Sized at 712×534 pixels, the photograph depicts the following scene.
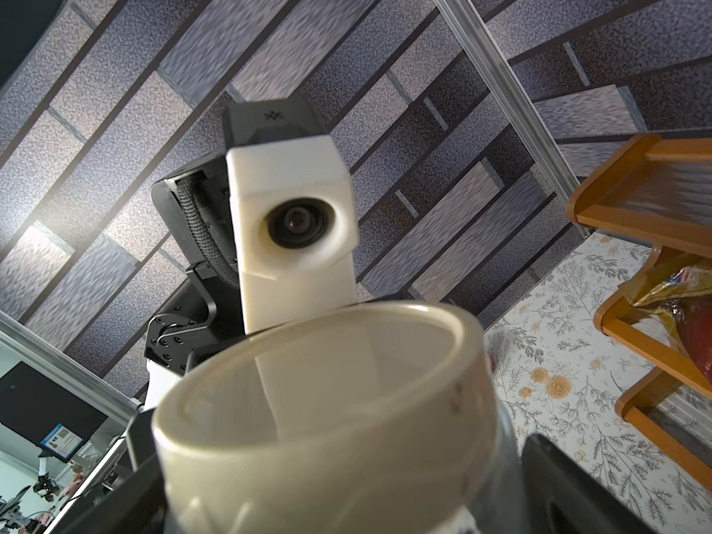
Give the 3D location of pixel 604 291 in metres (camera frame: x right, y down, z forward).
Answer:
(0.453, 0.042, 0.611)

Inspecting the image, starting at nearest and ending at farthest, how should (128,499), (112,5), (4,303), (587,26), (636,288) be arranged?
(128,499) → (636,288) → (587,26) → (112,5) → (4,303)

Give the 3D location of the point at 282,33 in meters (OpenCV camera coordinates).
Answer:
(-0.126, -0.374, 0.567)

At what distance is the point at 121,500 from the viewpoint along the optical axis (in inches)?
2.88

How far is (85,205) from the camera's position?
1.998 ft

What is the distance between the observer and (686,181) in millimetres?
286

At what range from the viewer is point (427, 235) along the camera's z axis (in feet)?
2.370

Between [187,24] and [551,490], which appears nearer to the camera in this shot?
[551,490]

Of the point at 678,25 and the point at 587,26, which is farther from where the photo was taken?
the point at 587,26

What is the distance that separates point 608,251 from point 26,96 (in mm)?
1075

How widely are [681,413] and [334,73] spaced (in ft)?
2.273

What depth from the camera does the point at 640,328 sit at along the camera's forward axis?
1.241 feet

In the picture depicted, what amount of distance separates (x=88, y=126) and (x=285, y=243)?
0.680 m

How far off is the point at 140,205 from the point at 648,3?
0.791 metres

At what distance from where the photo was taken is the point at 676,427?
417mm

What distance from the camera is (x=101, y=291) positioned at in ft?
2.171

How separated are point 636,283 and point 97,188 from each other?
823mm

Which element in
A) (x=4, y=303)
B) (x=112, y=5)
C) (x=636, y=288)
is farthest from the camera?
(x=4, y=303)

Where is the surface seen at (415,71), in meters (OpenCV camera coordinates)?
(0.110, -0.341, 0.620)

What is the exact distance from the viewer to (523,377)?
61.3 cm

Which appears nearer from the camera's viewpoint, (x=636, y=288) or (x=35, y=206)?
(x=636, y=288)

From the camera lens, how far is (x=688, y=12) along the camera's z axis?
1.143 feet

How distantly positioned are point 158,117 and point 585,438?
83.0cm
